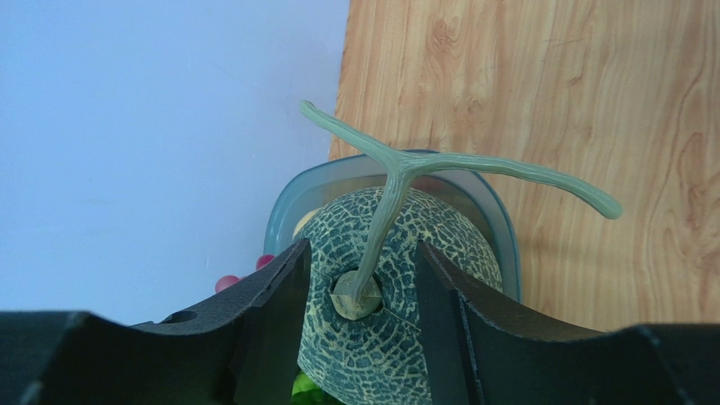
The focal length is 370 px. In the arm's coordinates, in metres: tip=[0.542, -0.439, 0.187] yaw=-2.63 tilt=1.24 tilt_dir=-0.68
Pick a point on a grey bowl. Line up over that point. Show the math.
Grey bowl: at (509, 245)
Spot straight below the gripper: (367, 252)
Gap right in the picture ≈ 0.018 m
Gap up in the picture ≈ 0.007 m
Picture right, in the arm's axes = (cos(yaw), sin(yaw)) = (cos(-2.63), sin(-2.63)) = (-0.872, -0.490)
Picture up, in the arm's axes = (-sin(yaw), cos(yaw)) = (0.490, -0.872)
Move = gap right · picture right + gap up · picture up = 0.018 · (-0.872, -0.490) + 0.007 · (0.490, -0.872) = (-0.012, -0.015) m
New position = tip + move = (0.542, -0.439) + (-0.012, -0.015) = (0.530, -0.454) m
Length of the move = √((-0.012)² + (-0.015)²) = 0.019 m
Lined up to begin with (within 0.02 m)? 0.019 < 0.02, so yes
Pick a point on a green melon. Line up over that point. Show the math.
Green melon: at (385, 350)
Spot straight below the gripper: (367, 252)
Gap right in the picture ≈ -0.001 m
Gap up in the picture ≈ -0.040 m
Picture right, in the arm's axes = (cos(yaw), sin(yaw)) = (cos(-2.63), sin(-2.63)) = (-0.872, -0.490)
Picture up, in the arm's axes = (-sin(yaw), cos(yaw)) = (0.490, -0.872)
Move = gap right · picture right + gap up · picture up = -0.001 · (-0.872, -0.490) + (-0.040) · (0.490, -0.872) = (-0.019, 0.035) m
New position = tip + move = (0.542, -0.439) + (-0.019, 0.035) = (0.523, -0.404) m
Length of the move = √((-0.019)² + 0.035²) = 0.040 m
Lined up to begin with (within 0.02 m)? 0.040 ≥ 0.02, so no
